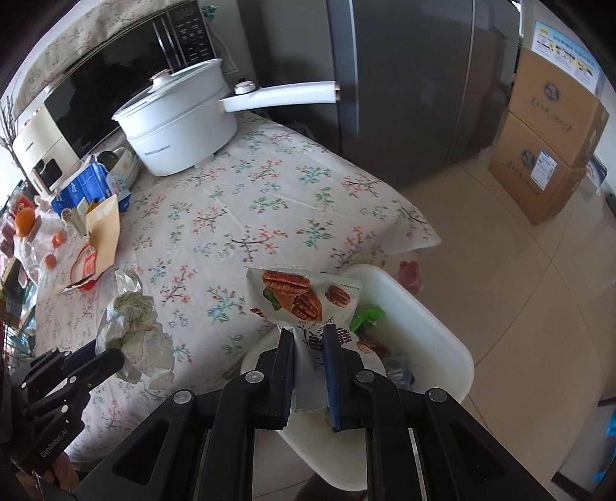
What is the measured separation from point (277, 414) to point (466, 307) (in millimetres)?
600

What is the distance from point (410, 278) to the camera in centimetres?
35.7

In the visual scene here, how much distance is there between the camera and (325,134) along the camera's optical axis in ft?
1.782

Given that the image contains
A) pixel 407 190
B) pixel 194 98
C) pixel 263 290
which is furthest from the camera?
pixel 407 190

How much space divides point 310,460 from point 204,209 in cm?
35.6

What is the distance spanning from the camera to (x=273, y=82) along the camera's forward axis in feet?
1.933

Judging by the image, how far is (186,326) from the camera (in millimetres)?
233

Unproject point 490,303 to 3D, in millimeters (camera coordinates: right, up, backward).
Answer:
(484, -86, -495)

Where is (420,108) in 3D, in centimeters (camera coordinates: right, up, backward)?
(26.8, 39.3, -42.8)

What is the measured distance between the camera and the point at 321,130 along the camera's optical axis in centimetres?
54.5

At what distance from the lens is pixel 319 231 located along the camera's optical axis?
0.887 feet

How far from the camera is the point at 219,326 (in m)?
0.228

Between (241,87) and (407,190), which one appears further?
(407,190)

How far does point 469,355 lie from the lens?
0.740 ft

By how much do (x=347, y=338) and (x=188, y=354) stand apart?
18.3 cm

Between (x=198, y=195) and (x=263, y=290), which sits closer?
(x=263, y=290)

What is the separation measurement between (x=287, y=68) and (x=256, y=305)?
66.6 centimetres

